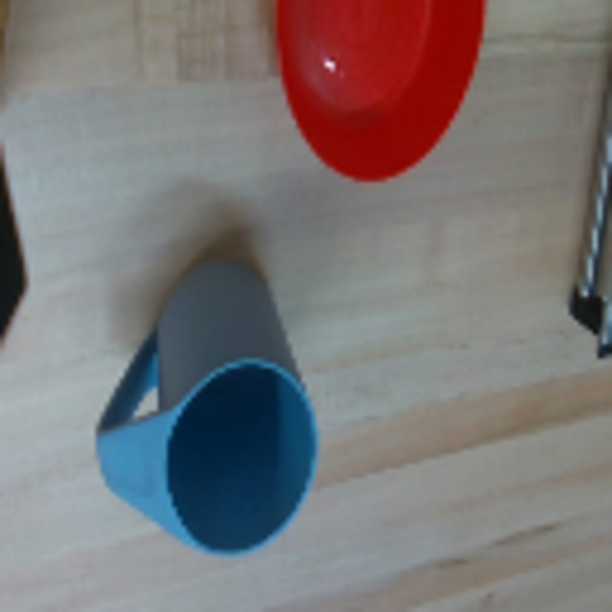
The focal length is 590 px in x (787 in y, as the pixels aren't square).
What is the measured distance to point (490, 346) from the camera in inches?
17.95

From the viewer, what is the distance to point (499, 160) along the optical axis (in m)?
0.416

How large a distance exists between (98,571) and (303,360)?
0.182 meters

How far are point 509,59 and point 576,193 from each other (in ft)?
0.313

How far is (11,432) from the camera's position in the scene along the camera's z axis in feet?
1.233

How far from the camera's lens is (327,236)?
0.396 metres

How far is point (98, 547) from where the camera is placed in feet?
1.359

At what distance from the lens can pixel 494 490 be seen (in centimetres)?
50.0

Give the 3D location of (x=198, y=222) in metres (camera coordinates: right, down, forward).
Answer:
(-0.068, -0.039, 0.371)

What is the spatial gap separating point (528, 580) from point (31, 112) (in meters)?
0.493

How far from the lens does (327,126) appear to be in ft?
1.180

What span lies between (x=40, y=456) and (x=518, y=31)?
14.84 inches

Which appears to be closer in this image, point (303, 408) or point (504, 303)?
point (303, 408)

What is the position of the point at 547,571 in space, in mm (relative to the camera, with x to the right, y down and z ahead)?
(220, 183, 546)

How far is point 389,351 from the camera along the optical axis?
1.424 ft

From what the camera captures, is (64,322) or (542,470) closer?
(64,322)

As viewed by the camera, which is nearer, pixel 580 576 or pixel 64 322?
pixel 64 322

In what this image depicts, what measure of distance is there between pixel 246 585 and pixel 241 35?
11.87 inches

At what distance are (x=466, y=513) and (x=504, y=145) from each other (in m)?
0.231

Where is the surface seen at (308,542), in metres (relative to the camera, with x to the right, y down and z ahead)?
(0.001, 0.140, 0.464)

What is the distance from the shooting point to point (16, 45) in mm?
319
